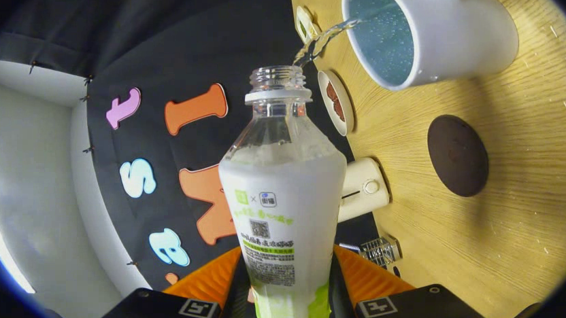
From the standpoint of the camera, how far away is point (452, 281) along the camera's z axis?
18.8cm

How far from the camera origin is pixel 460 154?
0.504 ft

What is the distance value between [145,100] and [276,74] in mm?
1051

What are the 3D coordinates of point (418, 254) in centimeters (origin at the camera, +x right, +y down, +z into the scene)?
(24.0, 20.0, 31.2)

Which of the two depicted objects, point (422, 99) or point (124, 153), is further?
point (124, 153)

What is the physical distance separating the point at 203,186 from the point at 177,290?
0.75m

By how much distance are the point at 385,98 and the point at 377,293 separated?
0.28 meters

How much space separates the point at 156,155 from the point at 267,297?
0.92m

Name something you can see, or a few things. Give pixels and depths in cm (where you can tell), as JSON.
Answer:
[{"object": "white cup", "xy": [426, 32], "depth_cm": 5.5}, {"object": "clear plastic bottle", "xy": [284, 198]}, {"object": "white wall", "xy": [24, 198]}, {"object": "round dark brown coaster", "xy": [456, 155], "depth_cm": 16.0}, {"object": "wooden table", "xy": [528, 206]}]

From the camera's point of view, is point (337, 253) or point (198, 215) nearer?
point (337, 253)

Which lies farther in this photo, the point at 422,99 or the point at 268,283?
the point at 422,99

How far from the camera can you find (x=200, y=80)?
2.695ft

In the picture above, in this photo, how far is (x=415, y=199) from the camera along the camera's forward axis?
0.941 feet

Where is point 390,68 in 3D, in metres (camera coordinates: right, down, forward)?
(0.054, -0.052, 0.096)

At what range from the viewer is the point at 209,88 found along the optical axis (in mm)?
812

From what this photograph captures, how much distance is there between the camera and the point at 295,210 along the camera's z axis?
87 mm

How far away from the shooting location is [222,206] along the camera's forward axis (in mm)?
777

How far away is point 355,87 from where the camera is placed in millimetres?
387
